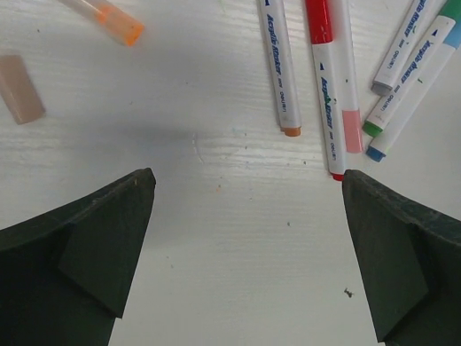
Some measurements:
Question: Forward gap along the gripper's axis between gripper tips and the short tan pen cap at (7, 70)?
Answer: 4.0 centimeters.

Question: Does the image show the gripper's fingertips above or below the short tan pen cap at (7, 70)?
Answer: Below.

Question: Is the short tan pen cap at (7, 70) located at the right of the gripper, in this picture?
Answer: Nope.

